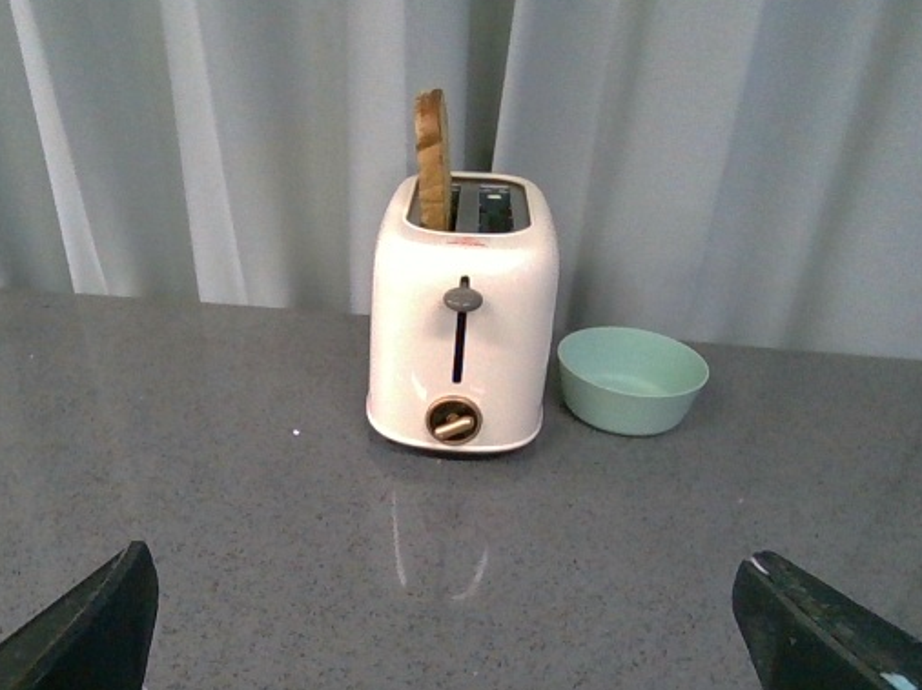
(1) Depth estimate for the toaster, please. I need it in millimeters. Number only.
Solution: 446
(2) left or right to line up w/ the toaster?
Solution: right
